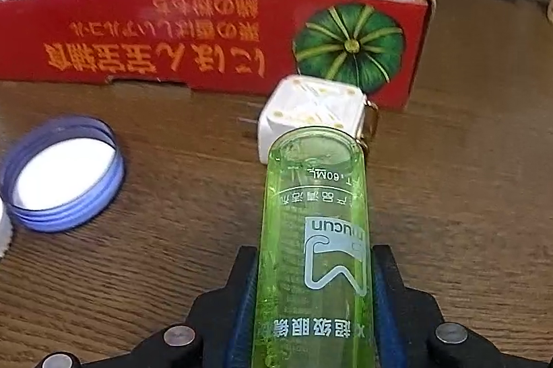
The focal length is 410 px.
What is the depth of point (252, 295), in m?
0.097
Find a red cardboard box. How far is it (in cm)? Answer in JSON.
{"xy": [193, 42], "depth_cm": 21.9}
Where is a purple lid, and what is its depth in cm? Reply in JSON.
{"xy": [61, 173], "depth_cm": 18.3}
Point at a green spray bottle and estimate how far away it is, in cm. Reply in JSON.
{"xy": [312, 264], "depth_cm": 9.9}
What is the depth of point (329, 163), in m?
0.118
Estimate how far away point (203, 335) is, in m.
0.075
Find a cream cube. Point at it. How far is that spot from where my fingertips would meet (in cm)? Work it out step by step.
Where the fingertips would meet: at (318, 262), depth ≈ 12.9 cm
Cream cube: at (312, 112), depth ≈ 18.3 cm
Forward = object depth − fingertip depth = 18.3 − 12.9 = 5.4 cm
Right of the fingertips ≈ -0.2 cm
Down from the fingertips ≈ -5.2 cm
Total distance = √(forward² + right² + down²) = √(5.4² + (-0.2)² + (-5.2)²) = 7.5 cm
